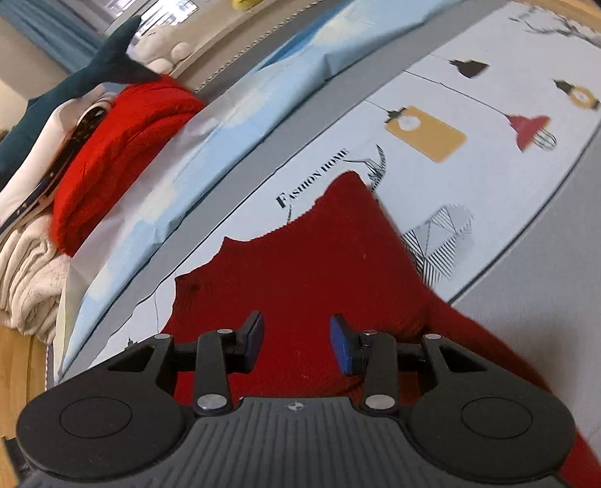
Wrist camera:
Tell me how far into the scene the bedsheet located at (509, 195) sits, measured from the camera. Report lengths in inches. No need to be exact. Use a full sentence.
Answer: The bedsheet located at (509, 195) appears at a camera distance of 9 in.
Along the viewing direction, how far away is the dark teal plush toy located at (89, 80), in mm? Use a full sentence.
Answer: Seen from the camera, the dark teal plush toy located at (89, 80) lies at a depth of 543 mm.
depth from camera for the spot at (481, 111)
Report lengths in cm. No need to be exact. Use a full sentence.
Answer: The range from the camera to the spot at (481, 111) is 28 cm.
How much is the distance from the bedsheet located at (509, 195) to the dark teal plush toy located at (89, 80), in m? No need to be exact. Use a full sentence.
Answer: A straight line from the bedsheet located at (509, 195) to the dark teal plush toy located at (89, 80) would be 0.96 m long.
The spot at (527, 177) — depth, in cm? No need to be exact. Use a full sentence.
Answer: Looking through the camera, the spot at (527, 177) is about 22 cm away.
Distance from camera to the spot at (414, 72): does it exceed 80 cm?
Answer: No.
